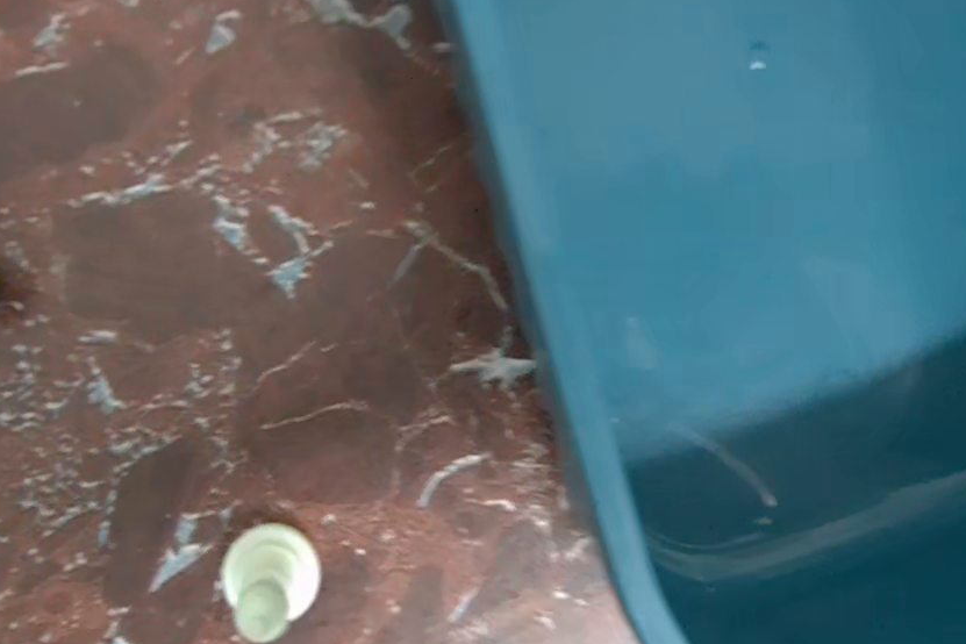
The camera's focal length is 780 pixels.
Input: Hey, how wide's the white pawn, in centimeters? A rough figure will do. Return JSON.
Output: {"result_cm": 2}
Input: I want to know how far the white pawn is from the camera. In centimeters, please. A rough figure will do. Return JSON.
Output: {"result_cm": 16}
